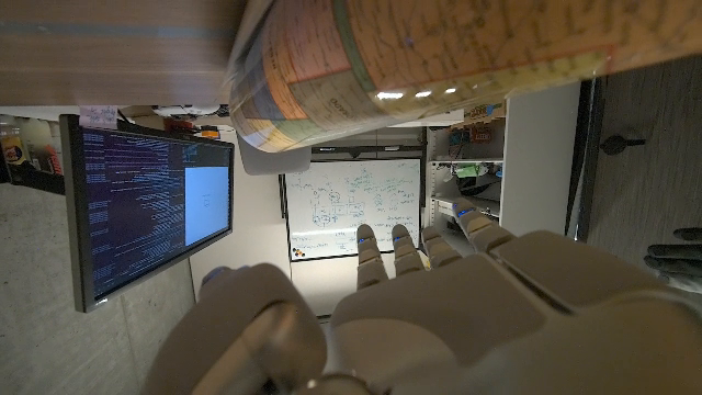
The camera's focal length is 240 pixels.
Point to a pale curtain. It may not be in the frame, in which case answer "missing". missing
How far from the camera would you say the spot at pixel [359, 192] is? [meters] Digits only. 2.06
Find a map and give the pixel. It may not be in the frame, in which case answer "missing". [440, 44]
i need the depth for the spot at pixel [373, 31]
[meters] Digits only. 0.08
